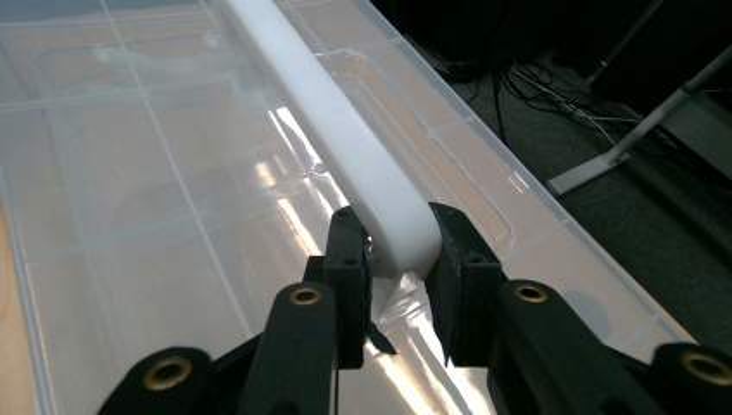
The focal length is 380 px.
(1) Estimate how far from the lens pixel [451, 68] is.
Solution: 1.61 m
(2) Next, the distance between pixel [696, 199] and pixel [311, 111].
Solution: 1.97 m
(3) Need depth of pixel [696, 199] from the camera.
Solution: 1.52 m
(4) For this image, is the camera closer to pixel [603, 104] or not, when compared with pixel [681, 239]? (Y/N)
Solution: N
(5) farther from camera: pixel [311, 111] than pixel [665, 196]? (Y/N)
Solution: N
